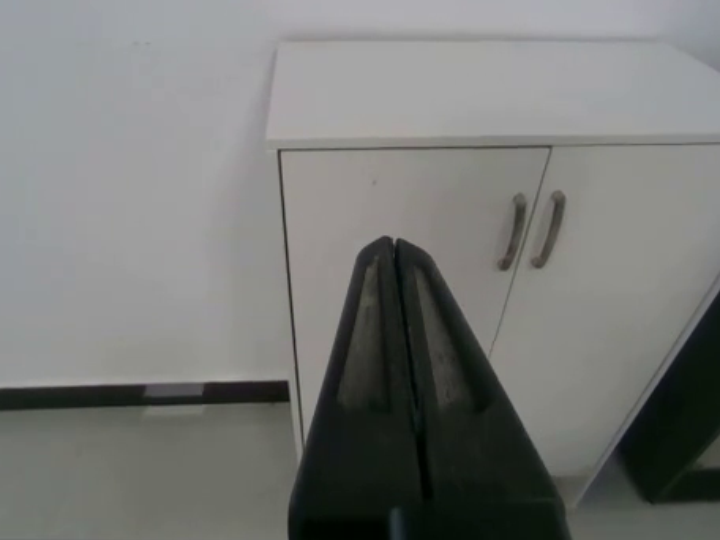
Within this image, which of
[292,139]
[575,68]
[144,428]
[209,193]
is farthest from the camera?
[144,428]

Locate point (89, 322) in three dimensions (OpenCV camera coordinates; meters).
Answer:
(-0.458, 0.089, 0.862)

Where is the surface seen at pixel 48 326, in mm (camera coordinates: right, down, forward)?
(-526, 95, 857)

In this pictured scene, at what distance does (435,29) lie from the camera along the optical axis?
60.2cm

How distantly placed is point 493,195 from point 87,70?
0.48 meters

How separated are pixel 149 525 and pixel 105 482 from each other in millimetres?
120

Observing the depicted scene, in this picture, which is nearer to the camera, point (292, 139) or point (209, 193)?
point (292, 139)

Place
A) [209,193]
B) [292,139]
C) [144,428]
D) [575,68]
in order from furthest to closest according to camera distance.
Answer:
1. [144,428]
2. [209,193]
3. [575,68]
4. [292,139]

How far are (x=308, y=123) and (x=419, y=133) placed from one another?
0.09m

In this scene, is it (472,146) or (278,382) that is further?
(278,382)

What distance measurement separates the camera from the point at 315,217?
46.2 centimetres

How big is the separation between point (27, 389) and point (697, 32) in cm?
119.7

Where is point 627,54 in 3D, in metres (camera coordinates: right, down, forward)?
(0.307, -0.247, 0.596)

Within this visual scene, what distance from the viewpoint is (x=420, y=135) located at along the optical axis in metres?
0.42

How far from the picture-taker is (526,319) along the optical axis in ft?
1.89

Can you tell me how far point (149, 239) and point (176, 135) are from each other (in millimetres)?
180

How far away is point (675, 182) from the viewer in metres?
0.47

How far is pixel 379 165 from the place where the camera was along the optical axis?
0.43 m

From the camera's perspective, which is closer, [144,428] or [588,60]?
[588,60]

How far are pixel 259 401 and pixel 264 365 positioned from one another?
0.10m

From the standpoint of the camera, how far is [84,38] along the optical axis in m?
0.57

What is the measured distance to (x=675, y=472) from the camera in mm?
830

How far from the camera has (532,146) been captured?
43.7 cm
